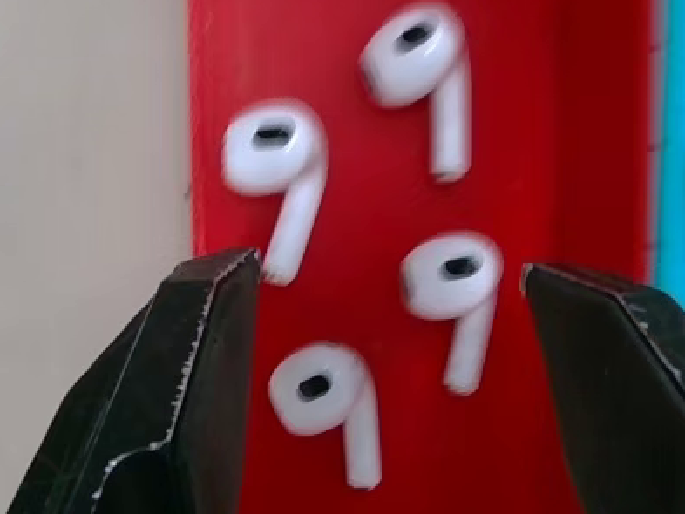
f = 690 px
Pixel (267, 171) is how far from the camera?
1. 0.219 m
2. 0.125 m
2
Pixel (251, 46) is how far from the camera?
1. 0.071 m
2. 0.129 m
2
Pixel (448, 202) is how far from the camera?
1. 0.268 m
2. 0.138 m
2
